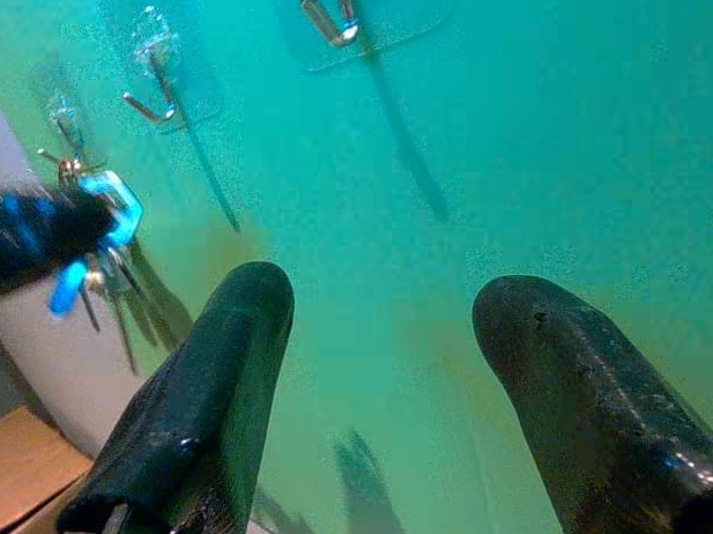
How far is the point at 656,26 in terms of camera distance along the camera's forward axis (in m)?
0.08

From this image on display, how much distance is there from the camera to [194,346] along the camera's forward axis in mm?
70

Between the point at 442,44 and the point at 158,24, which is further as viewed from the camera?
the point at 158,24

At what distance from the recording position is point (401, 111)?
122mm

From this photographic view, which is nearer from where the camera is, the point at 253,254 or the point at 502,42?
the point at 502,42

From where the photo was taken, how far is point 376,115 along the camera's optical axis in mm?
127

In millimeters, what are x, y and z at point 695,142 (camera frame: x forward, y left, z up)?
(88, -64, 23)

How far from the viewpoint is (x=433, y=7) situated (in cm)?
10.6

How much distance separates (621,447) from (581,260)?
0.06 m

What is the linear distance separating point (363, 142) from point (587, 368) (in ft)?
0.29

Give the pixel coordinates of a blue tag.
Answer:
[128, 214]

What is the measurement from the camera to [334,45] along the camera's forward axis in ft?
0.41

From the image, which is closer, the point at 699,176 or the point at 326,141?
the point at 699,176

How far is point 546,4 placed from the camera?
9.2 cm

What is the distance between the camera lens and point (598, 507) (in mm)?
65

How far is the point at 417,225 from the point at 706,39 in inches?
2.94

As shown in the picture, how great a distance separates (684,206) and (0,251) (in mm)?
176

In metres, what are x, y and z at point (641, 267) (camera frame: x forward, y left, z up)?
(0.102, -0.062, 0.000)
